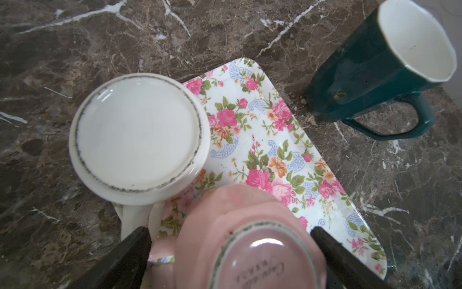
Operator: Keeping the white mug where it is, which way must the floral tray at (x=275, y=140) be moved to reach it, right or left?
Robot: Left.
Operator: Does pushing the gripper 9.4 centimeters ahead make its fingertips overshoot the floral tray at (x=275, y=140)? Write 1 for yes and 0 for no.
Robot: 0
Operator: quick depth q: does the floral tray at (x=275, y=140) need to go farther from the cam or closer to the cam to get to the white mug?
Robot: Closer.
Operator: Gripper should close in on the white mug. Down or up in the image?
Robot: Up.
